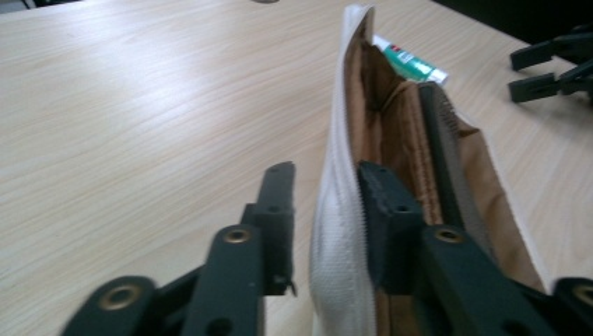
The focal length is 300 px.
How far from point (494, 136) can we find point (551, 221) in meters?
0.09

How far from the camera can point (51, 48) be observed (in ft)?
0.97

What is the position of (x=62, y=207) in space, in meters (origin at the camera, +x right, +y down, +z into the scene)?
(-0.150, 0.025, 0.193)

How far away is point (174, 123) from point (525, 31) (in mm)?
632

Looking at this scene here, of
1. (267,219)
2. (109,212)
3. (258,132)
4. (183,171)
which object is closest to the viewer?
(267,219)

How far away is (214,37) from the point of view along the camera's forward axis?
0.35 m

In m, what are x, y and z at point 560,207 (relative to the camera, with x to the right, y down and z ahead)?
(0.214, 0.032, 0.244)

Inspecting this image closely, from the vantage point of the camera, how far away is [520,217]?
0.23 m

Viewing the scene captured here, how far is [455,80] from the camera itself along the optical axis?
350 mm

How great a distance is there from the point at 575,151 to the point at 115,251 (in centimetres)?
40.2

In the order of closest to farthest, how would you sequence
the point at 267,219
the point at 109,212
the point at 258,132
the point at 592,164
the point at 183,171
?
the point at 267,219 → the point at 109,212 → the point at 183,171 → the point at 258,132 → the point at 592,164

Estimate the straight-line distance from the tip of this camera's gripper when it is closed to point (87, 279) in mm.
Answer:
149

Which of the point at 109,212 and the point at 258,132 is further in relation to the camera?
the point at 258,132

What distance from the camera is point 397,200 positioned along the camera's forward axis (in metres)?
0.08

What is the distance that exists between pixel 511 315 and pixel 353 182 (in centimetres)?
5.1

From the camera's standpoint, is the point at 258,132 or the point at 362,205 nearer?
the point at 362,205

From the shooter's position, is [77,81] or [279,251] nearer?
[279,251]

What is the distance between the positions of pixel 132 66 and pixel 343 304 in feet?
1.00

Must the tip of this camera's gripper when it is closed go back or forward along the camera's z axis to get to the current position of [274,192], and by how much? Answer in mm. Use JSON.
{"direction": "back", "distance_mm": 24}

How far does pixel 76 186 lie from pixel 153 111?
8.6 centimetres

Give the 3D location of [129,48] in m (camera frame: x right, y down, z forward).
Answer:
(-0.173, -0.124, 0.312)

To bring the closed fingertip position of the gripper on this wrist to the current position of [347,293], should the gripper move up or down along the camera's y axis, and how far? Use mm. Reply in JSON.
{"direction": "down", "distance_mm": 27}

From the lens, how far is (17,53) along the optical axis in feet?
0.93

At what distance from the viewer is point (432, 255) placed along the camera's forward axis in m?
0.07

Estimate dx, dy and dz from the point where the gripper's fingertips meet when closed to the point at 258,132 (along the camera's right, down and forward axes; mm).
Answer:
(-42, -38, 144)

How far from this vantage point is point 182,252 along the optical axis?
0.18 meters

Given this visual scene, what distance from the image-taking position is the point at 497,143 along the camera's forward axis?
0.942 ft
